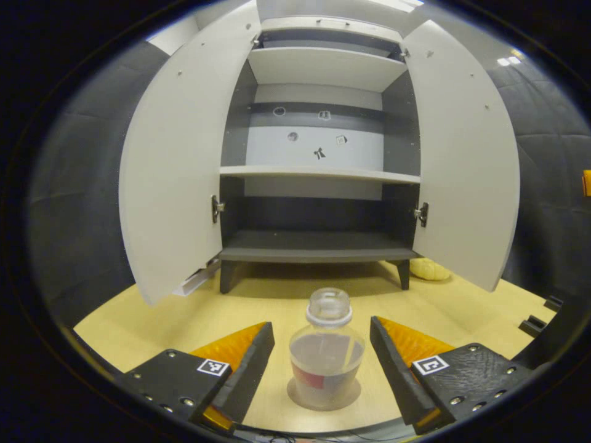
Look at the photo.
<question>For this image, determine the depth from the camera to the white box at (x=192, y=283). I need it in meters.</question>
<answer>0.465 meters</answer>
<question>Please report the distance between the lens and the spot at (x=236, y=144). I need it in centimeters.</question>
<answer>52.7 centimeters</answer>
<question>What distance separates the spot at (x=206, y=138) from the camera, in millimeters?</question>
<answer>325 millimeters</answer>
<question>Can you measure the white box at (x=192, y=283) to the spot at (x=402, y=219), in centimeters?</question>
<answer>61.0 centimeters</answer>
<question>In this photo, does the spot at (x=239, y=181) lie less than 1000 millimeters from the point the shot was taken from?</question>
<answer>Yes</answer>
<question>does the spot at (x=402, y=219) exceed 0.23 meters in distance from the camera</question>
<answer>Yes</answer>
